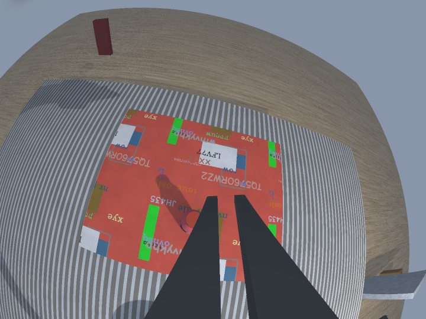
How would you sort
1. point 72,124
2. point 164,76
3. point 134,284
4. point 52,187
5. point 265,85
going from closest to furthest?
point 134,284
point 52,187
point 72,124
point 164,76
point 265,85

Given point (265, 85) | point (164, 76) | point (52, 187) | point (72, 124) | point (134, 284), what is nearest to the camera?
point (134, 284)

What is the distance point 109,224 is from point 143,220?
0.291 feet

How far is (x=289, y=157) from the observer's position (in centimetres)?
52.7

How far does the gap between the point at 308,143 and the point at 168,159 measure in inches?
19.96

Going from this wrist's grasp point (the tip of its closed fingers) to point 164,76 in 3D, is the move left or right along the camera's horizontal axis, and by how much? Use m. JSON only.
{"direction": "left", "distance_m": 0.538}

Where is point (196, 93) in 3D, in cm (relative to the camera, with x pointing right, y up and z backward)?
(-17.0, 67.0, -161.0)

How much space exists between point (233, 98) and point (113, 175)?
1.548 metres

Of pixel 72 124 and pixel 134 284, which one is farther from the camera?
pixel 72 124

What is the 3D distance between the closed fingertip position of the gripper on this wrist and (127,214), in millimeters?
331

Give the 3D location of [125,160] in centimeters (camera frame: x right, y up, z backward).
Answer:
(-22.8, -0.4, -40.0)

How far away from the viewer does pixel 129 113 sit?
1.531 feet

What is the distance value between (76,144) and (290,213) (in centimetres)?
65.8

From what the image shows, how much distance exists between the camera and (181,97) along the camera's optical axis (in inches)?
21.19

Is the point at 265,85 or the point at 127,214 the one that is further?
the point at 265,85

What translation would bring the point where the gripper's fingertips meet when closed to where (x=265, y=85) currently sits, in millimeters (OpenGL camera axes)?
(652, 973, -1845)

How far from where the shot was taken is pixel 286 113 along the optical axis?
5.864 feet

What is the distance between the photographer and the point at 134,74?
1575 mm

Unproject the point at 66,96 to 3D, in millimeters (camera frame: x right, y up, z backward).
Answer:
(-562, 239, -443)

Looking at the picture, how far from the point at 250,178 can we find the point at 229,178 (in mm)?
62

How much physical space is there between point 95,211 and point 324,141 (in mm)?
837

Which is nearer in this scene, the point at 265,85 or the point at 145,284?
the point at 145,284

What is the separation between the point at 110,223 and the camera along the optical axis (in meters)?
0.324

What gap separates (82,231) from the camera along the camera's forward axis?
29.4cm

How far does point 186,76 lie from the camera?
1.707 m

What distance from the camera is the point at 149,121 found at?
467 millimetres

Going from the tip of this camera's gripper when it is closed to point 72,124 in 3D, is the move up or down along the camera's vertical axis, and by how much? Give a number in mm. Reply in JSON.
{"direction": "up", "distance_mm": 137}
